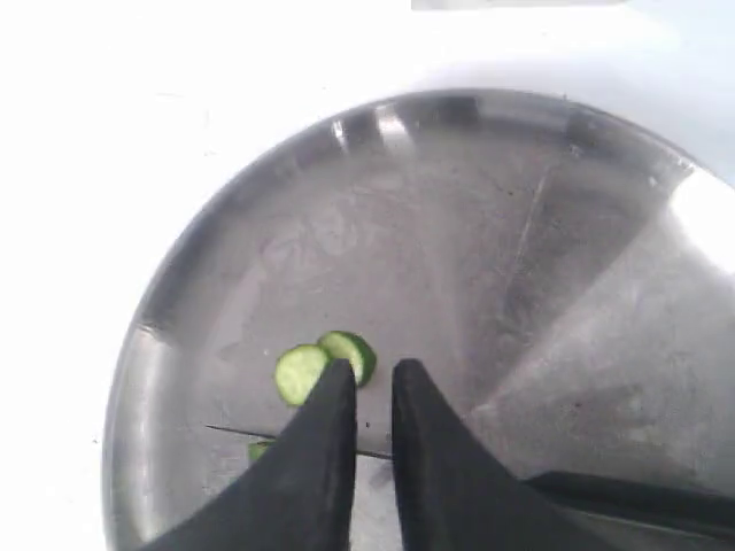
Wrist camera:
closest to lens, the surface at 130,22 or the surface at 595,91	surface at 595,91
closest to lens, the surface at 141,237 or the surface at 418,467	surface at 418,467
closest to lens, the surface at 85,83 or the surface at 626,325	surface at 626,325
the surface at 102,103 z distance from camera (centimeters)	27.6
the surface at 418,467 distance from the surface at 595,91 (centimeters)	22.3
